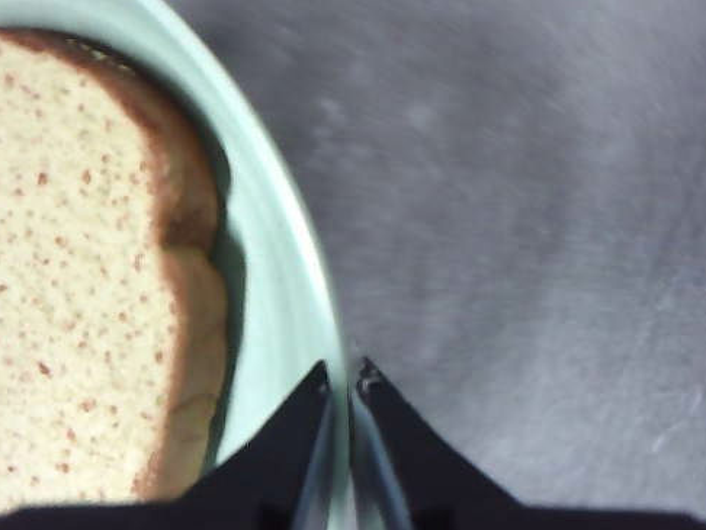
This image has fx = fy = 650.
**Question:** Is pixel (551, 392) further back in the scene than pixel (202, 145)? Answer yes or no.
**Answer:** yes

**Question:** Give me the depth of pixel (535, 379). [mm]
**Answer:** 225

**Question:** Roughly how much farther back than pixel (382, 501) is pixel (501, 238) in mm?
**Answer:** 142

